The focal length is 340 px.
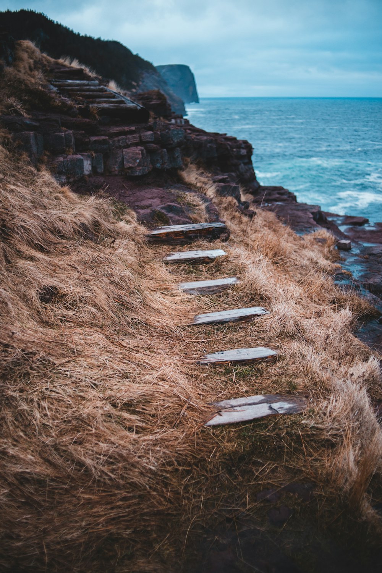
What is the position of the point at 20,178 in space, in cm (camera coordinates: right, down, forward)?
(-261, -165, 517)

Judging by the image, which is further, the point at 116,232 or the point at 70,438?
the point at 116,232

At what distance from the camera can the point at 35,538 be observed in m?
1.71

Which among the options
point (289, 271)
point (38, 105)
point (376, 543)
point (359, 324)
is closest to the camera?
point (376, 543)

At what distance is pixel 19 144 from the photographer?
5887 millimetres

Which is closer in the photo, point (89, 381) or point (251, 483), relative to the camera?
point (251, 483)

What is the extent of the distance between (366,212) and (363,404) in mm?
16571

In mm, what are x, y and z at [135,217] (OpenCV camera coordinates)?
(-924, -1154, 5648)

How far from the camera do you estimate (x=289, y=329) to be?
11.3 ft

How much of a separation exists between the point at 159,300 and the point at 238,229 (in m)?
3.56

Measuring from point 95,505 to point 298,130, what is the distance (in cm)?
6741

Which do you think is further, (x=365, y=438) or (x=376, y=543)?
(x=365, y=438)

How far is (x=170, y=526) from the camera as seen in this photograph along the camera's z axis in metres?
1.83

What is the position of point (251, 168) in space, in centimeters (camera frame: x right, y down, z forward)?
(255, -497, 1424)

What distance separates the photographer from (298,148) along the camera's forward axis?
3978cm

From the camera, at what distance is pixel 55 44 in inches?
961

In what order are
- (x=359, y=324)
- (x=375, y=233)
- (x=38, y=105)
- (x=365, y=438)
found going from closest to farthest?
(x=365, y=438), (x=359, y=324), (x=38, y=105), (x=375, y=233)

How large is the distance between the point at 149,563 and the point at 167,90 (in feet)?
250

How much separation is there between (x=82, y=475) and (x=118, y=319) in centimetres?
154

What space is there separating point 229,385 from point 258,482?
791 mm

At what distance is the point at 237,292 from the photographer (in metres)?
4.11

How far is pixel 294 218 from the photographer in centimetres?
1152

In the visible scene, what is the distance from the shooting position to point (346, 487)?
1.98m
